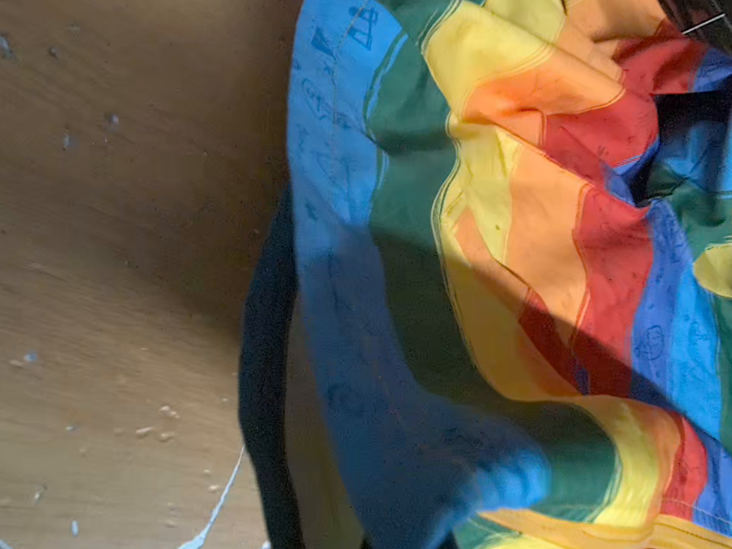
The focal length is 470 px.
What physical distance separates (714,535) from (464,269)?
23.6 cm

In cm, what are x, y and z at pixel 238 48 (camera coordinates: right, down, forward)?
(-5.5, -9.4, 21.5)

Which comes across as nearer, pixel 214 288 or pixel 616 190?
pixel 214 288

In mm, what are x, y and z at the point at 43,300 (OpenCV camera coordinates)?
(-108, 8, 170)

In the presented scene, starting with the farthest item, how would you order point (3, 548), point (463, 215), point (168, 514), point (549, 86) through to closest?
1. point (549, 86)
2. point (463, 215)
3. point (168, 514)
4. point (3, 548)

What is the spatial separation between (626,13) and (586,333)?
0.235 m

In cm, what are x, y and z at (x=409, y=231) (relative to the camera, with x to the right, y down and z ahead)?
(2.1, -1.8, 21.6)

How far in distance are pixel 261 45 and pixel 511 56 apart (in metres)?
0.136

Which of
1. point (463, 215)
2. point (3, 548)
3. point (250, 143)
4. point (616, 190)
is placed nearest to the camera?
point (3, 548)

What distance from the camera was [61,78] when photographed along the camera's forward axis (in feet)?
0.590

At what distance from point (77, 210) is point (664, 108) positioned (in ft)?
1.251

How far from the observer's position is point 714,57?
1.055 feet

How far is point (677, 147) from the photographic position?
1.117 ft

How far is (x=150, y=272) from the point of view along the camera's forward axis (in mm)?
187

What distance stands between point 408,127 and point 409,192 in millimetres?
32

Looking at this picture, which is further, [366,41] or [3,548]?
[366,41]

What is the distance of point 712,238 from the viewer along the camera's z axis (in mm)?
354

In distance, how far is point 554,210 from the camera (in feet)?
0.941

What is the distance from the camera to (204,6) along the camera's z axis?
209 millimetres

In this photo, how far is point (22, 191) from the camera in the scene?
0.170 meters

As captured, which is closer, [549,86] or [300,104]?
[300,104]

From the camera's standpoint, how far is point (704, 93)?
0.331 metres

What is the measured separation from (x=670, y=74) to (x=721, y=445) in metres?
0.250
